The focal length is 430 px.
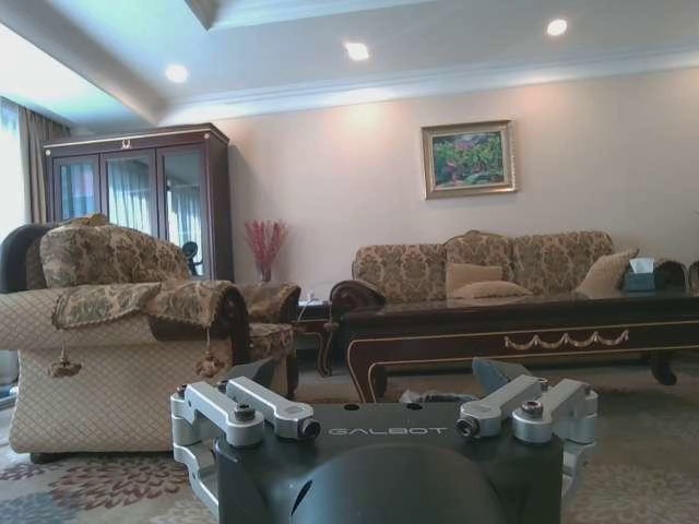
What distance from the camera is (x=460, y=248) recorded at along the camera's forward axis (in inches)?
139.97

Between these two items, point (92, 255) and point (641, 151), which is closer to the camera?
point (92, 255)

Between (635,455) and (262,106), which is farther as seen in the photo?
(262,106)

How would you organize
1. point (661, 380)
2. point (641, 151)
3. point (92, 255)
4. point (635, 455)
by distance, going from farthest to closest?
point (641, 151) → point (661, 380) → point (92, 255) → point (635, 455)

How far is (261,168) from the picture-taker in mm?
4051

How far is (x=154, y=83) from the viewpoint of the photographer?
3840mm

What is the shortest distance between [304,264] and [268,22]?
1.955 metres

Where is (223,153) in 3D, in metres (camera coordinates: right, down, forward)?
(-1.176, -1.055, 3.967)

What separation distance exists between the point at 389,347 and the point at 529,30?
303.0cm

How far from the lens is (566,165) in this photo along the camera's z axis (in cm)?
374.9

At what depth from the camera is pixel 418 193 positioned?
152.86 inches

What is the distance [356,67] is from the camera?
3.768 metres

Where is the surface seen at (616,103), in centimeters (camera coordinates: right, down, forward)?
(232.9, -144.0, 373.2)

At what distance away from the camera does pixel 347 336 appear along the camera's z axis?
1.720 metres

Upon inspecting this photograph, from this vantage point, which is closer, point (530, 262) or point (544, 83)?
point (530, 262)

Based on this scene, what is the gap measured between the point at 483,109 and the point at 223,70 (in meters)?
2.317

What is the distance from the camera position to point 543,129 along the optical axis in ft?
12.431

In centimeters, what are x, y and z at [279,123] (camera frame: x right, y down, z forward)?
(-67.6, -135.7, 405.7)

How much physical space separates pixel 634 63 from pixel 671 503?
154.06 inches

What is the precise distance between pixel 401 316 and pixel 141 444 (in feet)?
3.580

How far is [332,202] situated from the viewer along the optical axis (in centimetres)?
396.2

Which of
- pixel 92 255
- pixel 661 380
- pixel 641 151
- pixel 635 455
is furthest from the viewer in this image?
pixel 641 151

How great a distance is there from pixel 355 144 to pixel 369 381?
9.109ft
